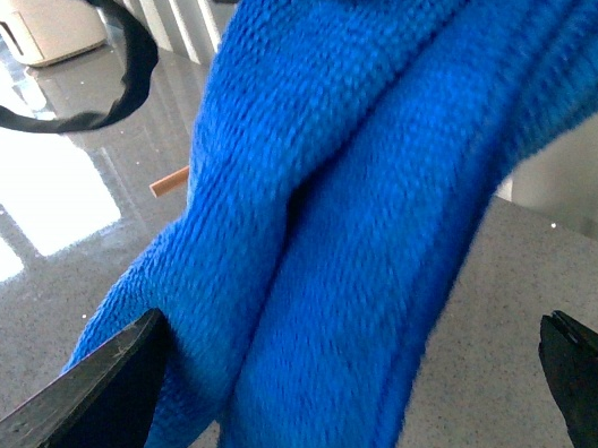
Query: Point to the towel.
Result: (376, 194)
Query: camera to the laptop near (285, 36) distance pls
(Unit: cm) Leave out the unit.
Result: Laptop not found
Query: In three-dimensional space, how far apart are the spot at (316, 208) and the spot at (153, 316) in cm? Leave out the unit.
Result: 4.0
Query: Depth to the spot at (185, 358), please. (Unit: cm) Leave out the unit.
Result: 9.6
